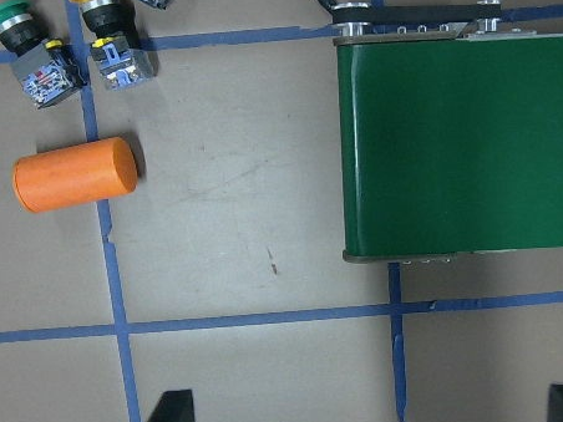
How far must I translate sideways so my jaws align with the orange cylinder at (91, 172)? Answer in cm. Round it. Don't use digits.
left by nineteen centimetres
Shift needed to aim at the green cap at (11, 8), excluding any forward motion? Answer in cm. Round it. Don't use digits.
left by twenty-four centimetres; up by sixteen centimetres
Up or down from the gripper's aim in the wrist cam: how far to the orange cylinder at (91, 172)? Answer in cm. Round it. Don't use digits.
up by four centimetres
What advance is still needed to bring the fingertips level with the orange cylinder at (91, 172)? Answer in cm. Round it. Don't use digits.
twenty-eight centimetres
